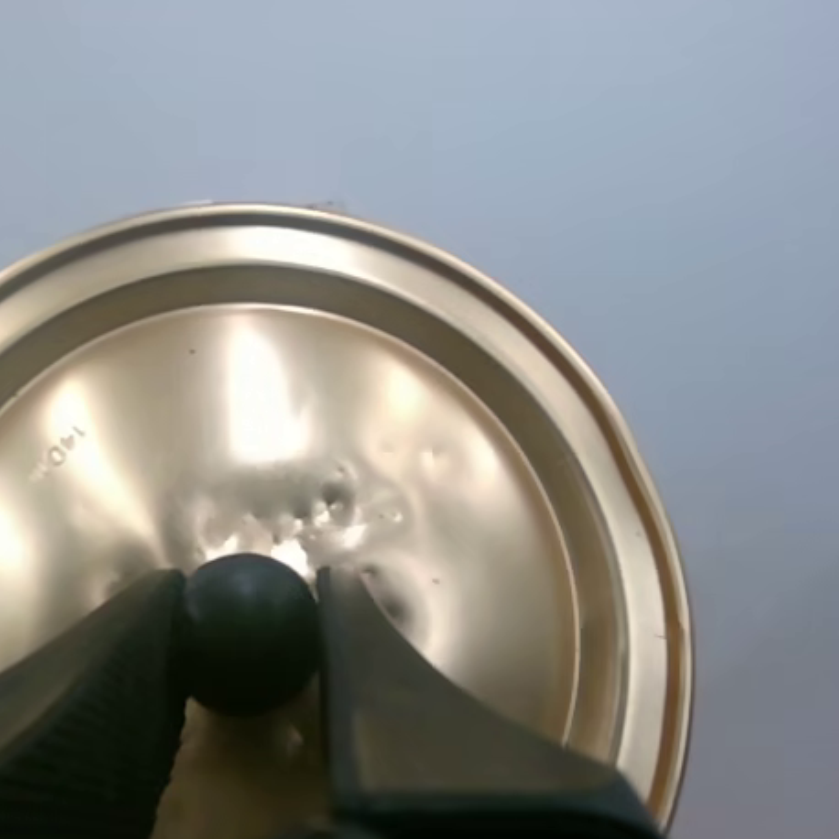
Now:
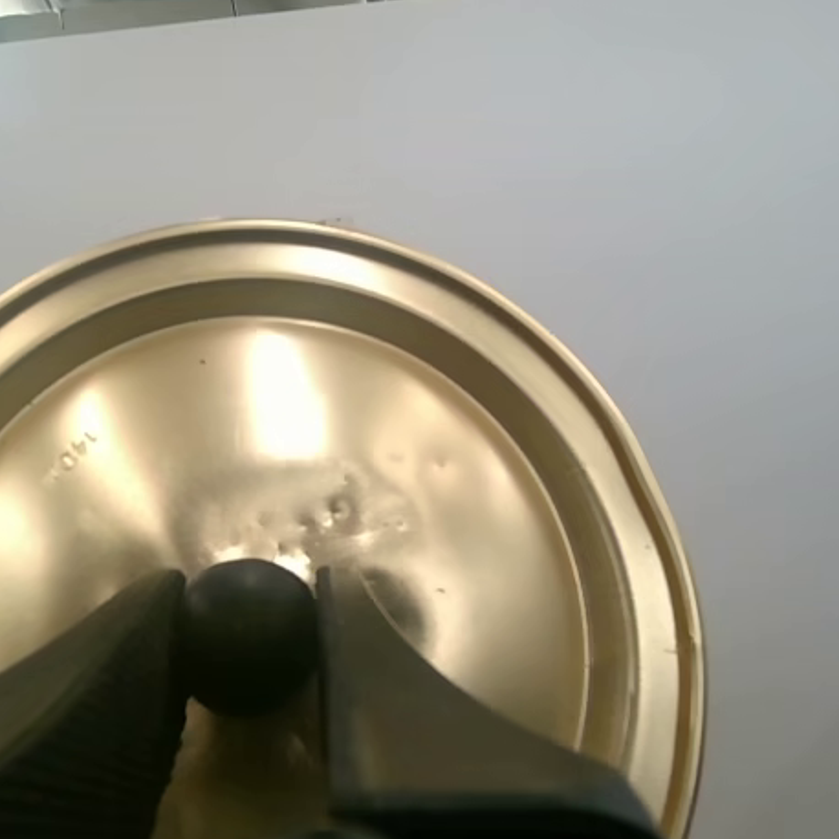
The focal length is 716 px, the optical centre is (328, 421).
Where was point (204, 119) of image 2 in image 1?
out of view
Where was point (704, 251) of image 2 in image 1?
[757, 14]
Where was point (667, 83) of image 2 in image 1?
out of view
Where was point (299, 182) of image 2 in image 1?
out of view
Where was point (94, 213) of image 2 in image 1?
out of view
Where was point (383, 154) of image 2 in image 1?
out of view
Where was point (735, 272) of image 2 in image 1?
[793, 41]
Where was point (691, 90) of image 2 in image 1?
out of view
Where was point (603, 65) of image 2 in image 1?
out of view
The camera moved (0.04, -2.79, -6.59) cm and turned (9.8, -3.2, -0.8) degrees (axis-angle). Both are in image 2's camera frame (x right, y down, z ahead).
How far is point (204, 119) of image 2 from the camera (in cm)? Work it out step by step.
Match in image 1: out of view, so can't triangulate
Depth by eye: about 36.4 cm
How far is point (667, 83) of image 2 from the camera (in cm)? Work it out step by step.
Match in image 1: out of view, so can't triangulate
Depth by eye: about 38.4 cm
